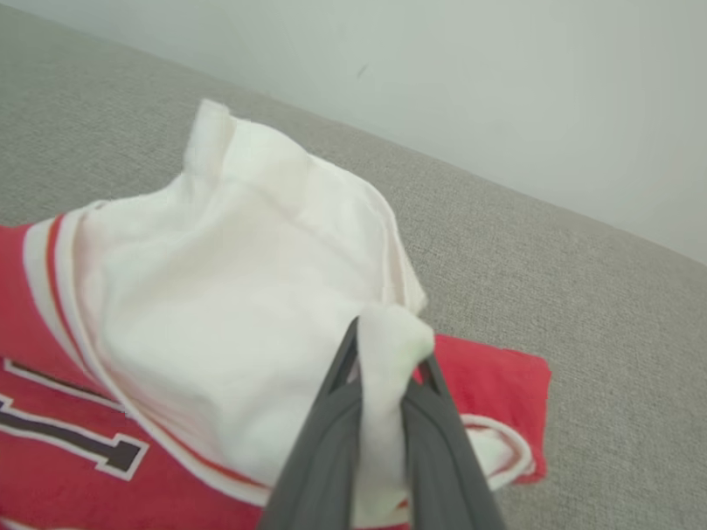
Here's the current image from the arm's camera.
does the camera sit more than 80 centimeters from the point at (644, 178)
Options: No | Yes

No

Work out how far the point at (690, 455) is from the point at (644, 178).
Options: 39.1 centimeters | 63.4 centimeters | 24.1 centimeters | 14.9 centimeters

39.1 centimeters

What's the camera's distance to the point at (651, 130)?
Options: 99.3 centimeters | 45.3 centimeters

45.3 centimeters

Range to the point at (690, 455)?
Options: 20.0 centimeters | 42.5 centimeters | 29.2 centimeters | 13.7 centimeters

20.0 centimeters

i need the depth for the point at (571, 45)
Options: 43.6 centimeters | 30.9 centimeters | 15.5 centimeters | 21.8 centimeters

43.6 centimeters

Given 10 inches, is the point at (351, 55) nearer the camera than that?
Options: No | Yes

No

